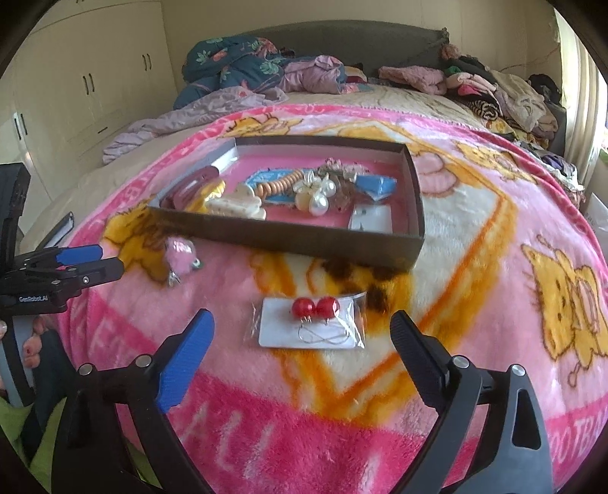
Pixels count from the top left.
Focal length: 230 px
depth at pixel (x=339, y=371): 145 mm
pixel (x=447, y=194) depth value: 268 mm
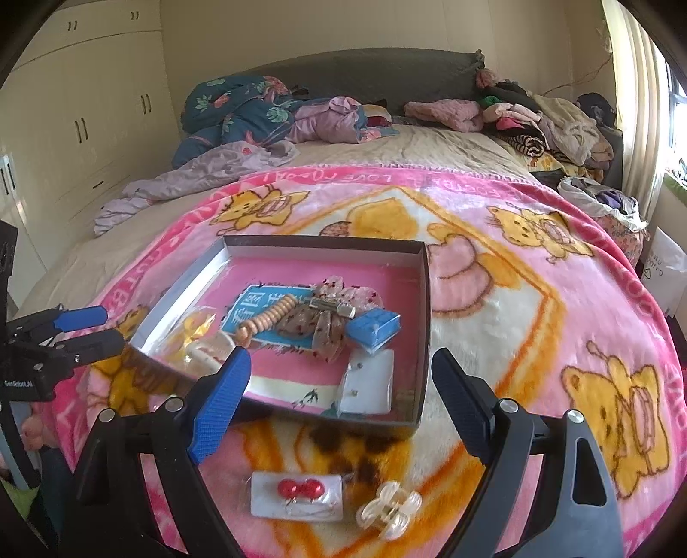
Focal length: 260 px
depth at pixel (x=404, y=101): 1513 mm
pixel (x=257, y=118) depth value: 1042 mm
